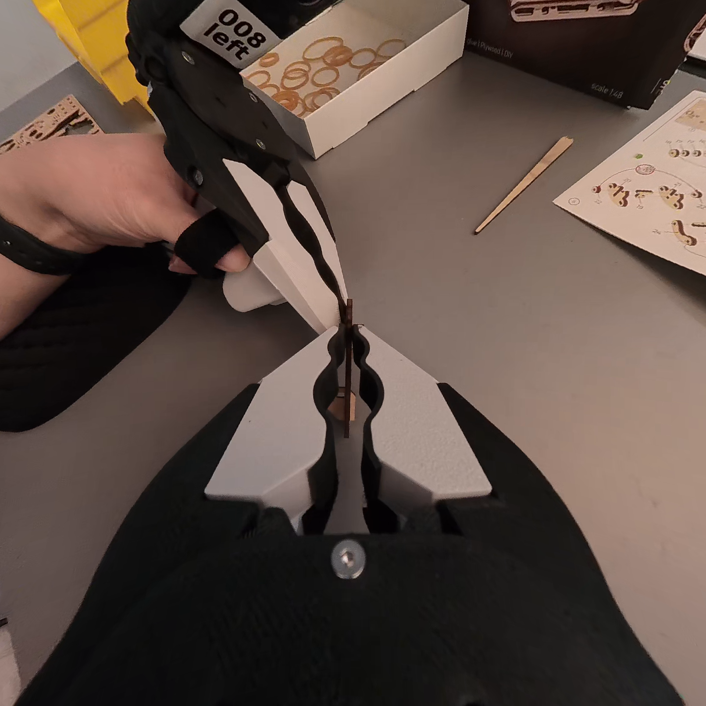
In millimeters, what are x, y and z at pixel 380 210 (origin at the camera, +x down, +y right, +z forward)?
(-109, 21, 227)

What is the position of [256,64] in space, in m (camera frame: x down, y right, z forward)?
(-0.308, -0.103, 0.317)

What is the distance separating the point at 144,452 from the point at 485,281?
0.247 m

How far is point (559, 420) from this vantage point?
158 mm

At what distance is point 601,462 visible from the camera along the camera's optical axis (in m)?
0.149

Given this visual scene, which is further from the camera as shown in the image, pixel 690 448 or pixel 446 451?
pixel 690 448

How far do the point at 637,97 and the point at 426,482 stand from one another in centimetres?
31.5

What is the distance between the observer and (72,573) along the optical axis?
17.3 centimetres

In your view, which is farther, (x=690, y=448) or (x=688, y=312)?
(x=688, y=312)

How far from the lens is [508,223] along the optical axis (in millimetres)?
204

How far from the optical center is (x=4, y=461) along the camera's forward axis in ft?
0.677

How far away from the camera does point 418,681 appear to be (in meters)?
0.038

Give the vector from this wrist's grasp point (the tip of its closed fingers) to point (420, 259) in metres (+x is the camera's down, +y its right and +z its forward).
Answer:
(-0.052, 0.049, 0.053)

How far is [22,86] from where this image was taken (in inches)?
64.77

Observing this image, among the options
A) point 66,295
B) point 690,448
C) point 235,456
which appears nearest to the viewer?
point 235,456

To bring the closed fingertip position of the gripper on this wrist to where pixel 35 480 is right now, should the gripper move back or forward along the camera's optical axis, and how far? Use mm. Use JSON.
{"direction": "forward", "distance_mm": 44}

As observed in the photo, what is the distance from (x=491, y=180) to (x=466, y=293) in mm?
97

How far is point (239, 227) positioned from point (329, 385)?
8.5 cm

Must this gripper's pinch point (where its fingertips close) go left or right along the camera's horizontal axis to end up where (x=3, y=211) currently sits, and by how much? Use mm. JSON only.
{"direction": "left", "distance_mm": 188}

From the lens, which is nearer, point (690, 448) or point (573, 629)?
point (573, 629)

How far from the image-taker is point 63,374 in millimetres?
205

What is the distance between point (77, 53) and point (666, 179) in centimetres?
52.1

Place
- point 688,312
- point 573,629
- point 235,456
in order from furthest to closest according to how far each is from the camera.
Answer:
point 688,312 → point 235,456 → point 573,629

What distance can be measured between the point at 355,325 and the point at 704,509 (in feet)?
0.592

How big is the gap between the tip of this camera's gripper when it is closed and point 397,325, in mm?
50

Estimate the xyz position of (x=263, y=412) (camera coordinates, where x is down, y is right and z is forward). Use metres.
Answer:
(0.017, -0.026, 0.085)

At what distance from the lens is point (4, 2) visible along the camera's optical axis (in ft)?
4.767
